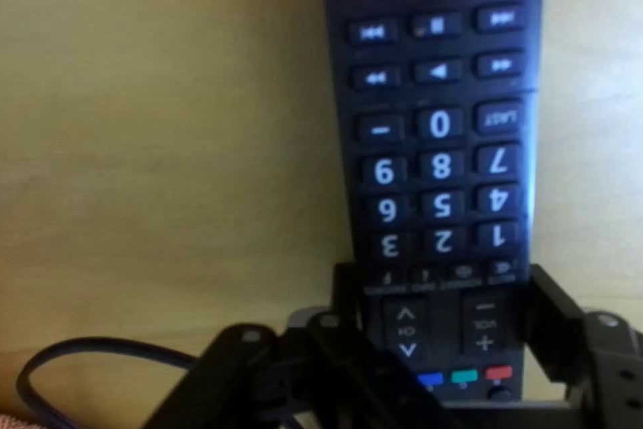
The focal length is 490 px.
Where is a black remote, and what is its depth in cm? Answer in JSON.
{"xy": [435, 58], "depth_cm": 12.2}
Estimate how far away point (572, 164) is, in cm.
16.6
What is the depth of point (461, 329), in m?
0.150
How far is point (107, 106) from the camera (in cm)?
15.5
